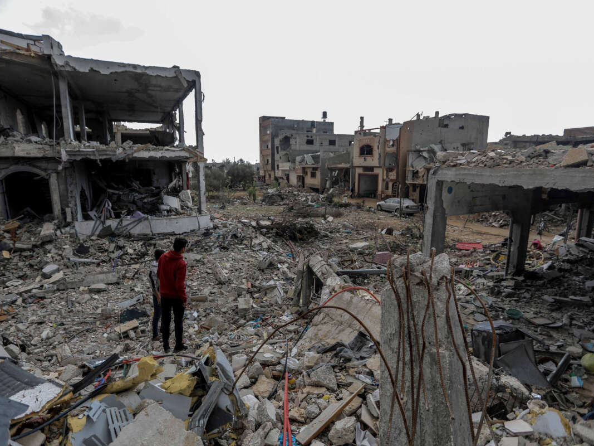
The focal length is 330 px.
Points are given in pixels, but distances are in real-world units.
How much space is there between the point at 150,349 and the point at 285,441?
370 cm

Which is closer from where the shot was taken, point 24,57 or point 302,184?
point 24,57

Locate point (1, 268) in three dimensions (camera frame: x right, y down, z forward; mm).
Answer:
(-8979, 1394, 9667)

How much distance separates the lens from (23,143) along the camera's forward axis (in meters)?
12.2

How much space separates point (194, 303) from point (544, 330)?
759cm

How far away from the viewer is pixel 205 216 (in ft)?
51.0

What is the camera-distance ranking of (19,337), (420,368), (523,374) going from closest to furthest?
(420,368) < (523,374) < (19,337)

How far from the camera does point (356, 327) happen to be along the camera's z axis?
515 cm

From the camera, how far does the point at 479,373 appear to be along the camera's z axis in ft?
13.1

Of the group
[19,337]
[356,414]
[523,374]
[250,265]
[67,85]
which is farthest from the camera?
[67,85]

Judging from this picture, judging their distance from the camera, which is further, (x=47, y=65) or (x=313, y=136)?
(x=313, y=136)

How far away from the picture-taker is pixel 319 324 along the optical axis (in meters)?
5.62

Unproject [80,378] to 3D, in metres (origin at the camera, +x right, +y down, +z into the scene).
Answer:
(-2.90, 2.07, 4.29)

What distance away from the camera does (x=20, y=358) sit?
5125 mm

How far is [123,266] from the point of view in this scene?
10643 mm

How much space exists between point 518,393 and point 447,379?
2.77 m

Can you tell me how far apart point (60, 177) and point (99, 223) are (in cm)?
243

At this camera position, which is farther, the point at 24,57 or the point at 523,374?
the point at 24,57

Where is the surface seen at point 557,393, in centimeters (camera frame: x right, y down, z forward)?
(361, 237, 471)

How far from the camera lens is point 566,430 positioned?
348 centimetres

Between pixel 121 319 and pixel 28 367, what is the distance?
8.17 feet

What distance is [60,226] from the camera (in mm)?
12823

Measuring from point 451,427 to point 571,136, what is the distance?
3311cm
